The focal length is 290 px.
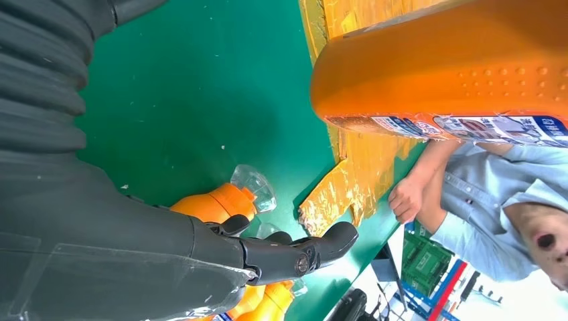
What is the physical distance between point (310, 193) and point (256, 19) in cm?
27.0

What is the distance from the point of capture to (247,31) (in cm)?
27.7

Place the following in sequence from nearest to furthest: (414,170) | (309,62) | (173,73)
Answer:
(173,73), (309,62), (414,170)

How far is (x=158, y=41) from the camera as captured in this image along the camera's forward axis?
22.7cm

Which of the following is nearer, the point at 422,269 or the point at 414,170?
the point at 414,170

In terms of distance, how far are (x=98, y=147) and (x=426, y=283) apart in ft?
8.647

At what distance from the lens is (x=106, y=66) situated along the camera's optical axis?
0.687 feet

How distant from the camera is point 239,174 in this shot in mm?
314

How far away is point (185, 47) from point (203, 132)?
8.0 centimetres

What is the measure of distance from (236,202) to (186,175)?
58mm

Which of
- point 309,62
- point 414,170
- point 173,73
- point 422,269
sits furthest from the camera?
point 422,269

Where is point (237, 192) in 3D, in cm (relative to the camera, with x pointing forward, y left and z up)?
(29.4, 4.7, -2.9)

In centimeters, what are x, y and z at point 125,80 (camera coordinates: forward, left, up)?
(22.1, 12.2, 6.5)

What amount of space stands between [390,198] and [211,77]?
0.562 m

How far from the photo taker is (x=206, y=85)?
0.269 meters

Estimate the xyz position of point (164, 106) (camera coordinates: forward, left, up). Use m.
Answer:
(0.250, 0.103, 0.050)

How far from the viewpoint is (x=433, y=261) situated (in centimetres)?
240.8

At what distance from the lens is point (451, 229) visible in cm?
75.6

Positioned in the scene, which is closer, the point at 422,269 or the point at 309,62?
the point at 309,62

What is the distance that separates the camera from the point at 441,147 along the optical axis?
70.5 centimetres

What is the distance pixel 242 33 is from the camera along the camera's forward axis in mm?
275

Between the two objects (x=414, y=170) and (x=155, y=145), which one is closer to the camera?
(x=155, y=145)

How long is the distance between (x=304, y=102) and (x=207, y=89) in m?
0.141
